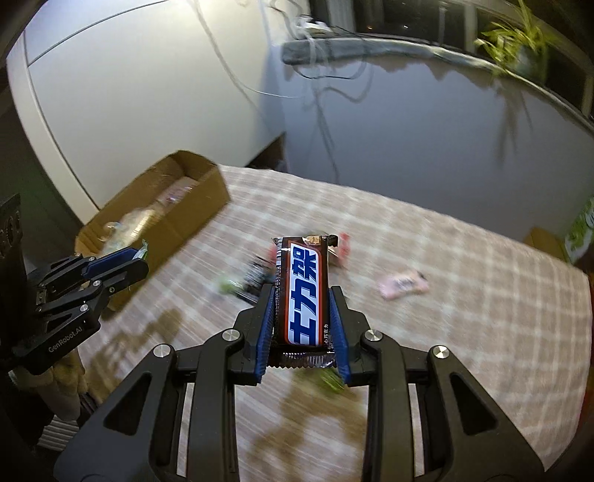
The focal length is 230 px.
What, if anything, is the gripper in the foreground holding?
The gripper is holding a bar in a dark brown wrapper with white and blue lettering.
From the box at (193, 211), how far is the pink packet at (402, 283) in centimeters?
26.7 cm
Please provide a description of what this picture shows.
A black robotic gripper holds up a wrapped bar above a table with a checked cloth, on which there are several small packets and an open cardboard box, while another robotic arm is partly visible at the left.
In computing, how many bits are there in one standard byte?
Eight bits
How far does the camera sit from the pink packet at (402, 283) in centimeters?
20.9 cm
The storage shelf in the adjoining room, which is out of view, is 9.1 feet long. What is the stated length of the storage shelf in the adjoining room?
The storage shelf is stated to be 9.1 feet long.
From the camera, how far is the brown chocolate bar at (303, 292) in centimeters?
11.1 cm
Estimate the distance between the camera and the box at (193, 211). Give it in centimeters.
28.0 cm
